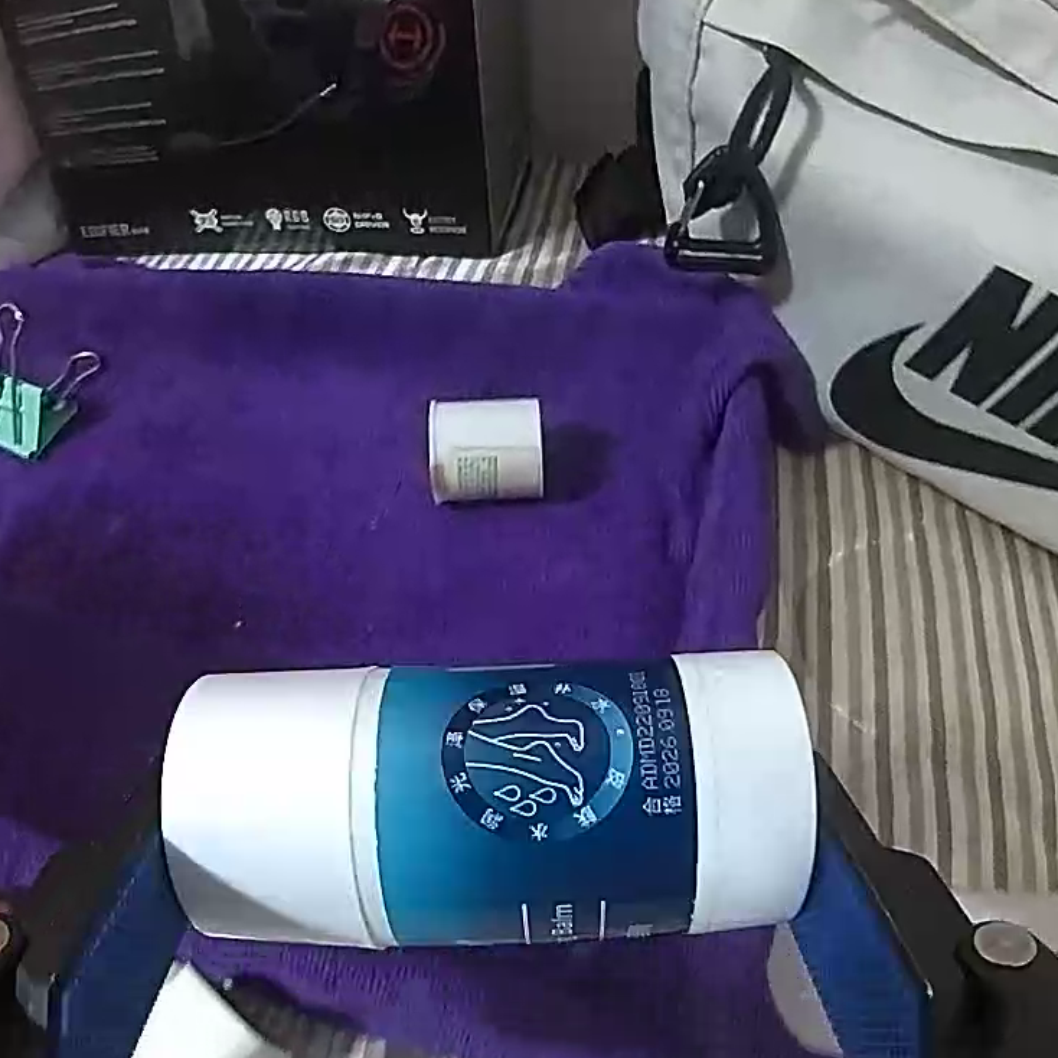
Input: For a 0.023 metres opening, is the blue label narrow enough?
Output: No
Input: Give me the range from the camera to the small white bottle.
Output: About 0.091 metres.
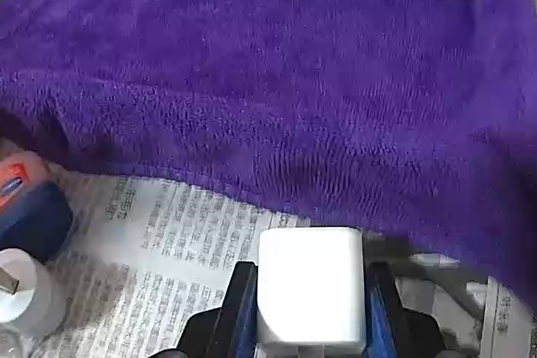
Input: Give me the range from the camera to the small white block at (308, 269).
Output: About 0.105 metres.
